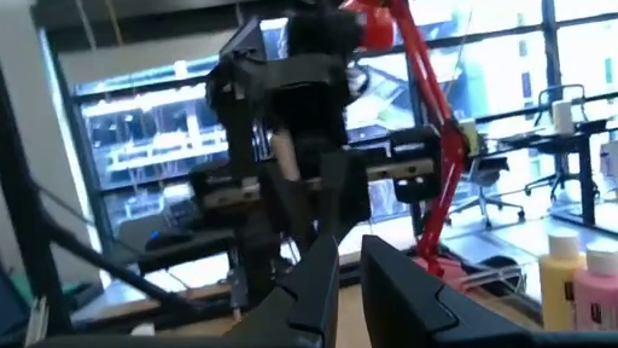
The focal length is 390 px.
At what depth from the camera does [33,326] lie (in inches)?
25.09

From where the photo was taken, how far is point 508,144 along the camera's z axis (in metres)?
2.56

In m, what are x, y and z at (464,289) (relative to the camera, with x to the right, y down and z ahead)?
(0.254, 0.189, 0.630)

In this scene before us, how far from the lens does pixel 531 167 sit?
12.147 ft

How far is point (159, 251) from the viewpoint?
100.9 centimetres

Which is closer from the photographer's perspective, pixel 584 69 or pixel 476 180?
pixel 476 180

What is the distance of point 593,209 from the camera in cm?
297.0

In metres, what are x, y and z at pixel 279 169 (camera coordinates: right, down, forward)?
(-0.020, -0.003, 0.264)

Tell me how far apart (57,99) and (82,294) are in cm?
162.7

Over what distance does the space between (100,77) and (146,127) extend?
1.828ft

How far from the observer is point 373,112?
379.1 cm

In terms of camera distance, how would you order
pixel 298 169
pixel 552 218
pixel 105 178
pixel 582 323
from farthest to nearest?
pixel 105 178 > pixel 552 218 > pixel 582 323 > pixel 298 169

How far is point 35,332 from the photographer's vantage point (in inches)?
24.90

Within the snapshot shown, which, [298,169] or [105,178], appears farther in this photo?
[105,178]

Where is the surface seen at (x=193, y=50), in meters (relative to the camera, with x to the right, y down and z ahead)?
(-1.024, -1.100, 3.509)

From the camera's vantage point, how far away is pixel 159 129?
3533 millimetres

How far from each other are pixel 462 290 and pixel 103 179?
139.95 inches

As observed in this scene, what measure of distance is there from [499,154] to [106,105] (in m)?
3.20

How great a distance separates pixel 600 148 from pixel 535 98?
29.60 inches

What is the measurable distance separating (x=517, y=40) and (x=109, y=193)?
4130 millimetres

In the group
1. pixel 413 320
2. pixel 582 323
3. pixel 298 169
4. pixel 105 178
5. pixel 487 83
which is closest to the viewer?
pixel 413 320

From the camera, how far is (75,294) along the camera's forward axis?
10.162 ft

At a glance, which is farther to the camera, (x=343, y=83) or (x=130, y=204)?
(x=130, y=204)
